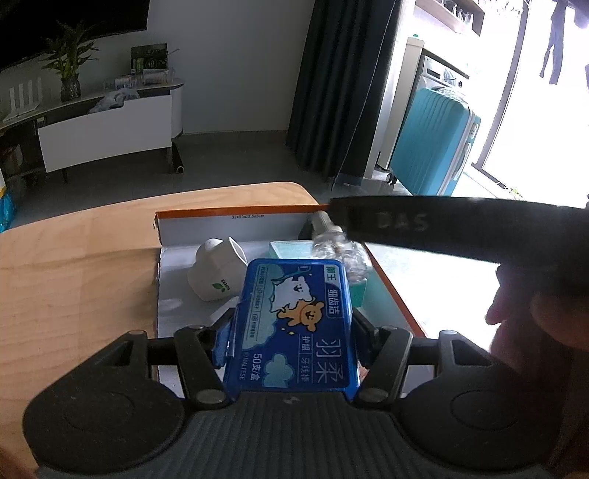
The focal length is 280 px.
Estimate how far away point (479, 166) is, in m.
2.10
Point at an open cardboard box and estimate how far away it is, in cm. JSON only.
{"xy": [235, 224], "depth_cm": 31.1}
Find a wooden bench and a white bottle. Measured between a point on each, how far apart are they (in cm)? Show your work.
Wooden bench: pixel (74, 265), depth ≈ 24.9 cm
White bottle: pixel (215, 272), depth ≈ 23.8 cm
Offset across the image ≈ 19.1 cm
Depth offset = 24.9 - 23.8 = 1.1 cm
Distance = sqrt(offset across the image^2 + depth offset^2) = sqrt(19.1^2 + 1.1^2) = 19.1 cm
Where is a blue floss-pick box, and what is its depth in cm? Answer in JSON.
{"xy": [294, 324], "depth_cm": 12.3}
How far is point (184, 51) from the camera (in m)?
1.02
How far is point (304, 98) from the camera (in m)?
1.31
